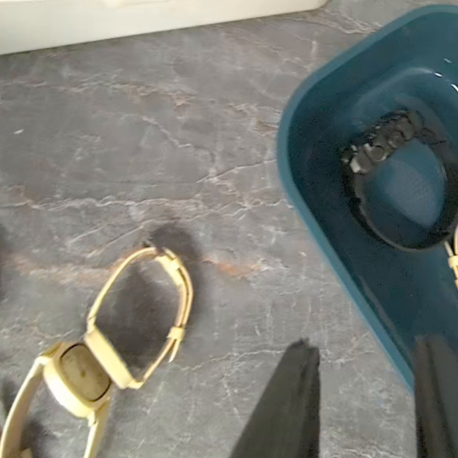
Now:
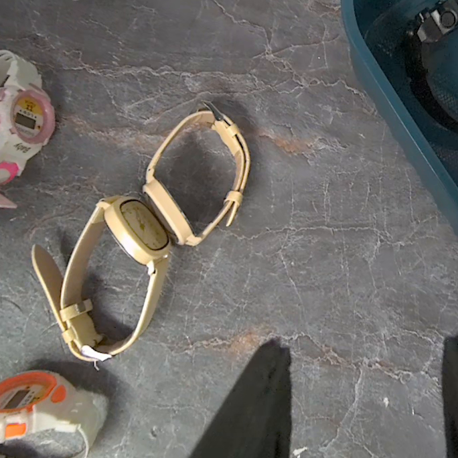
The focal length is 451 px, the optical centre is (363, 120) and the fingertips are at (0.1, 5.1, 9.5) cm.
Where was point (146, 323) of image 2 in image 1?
out of view
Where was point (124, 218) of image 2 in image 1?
[63, 371]
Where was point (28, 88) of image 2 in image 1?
out of view
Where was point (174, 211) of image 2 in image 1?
[114, 360]
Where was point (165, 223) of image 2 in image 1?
[105, 372]
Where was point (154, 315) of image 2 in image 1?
out of view
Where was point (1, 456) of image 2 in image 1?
out of view
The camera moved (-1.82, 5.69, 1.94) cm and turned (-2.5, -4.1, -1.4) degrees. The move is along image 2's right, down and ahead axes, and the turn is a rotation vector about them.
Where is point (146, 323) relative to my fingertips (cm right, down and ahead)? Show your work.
Same point in image 1: out of view, so can't triangulate
Estimated depth ≈ 22.3 cm
Right of the camera ≈ -10.8 cm
Down from the camera ≈ 9.4 cm
Offset = (right, down, depth) - fingertips = (-10.8, 9.4, 22.3) - (0.1, 5.1, 9.5) = (-10.9, 4.3, 12.8) cm
Between the fingers? no
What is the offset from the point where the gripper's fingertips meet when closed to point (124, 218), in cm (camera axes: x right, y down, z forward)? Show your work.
Same point in image 1: (63, 371)
Lens distortion: small, but non-square pixels can throw off triangulation
Estimated depth ≈ 20.8 cm
Right of the camera ≈ -11.1 cm
Down from the camera ≈ 4.3 cm
Offset = (right, down, depth) - fingertips = (-11.1, 4.3, 20.8) - (0.1, 5.1, 9.5) = (-11.2, -0.8, 11.3) cm
Between the fingers? no
